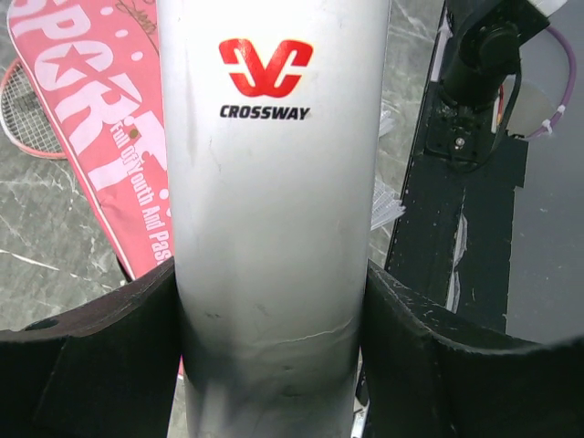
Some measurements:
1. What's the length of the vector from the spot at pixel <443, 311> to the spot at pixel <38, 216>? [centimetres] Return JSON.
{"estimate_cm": 46.1}
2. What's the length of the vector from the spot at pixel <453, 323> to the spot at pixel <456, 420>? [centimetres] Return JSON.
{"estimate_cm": 2.5}
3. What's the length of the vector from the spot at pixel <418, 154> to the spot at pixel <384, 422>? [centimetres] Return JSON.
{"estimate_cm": 36.8}
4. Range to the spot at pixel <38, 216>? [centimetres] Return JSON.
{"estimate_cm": 41.0}
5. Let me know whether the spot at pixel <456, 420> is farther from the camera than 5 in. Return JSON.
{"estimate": false}
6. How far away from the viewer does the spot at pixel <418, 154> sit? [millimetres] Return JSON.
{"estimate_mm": 417}
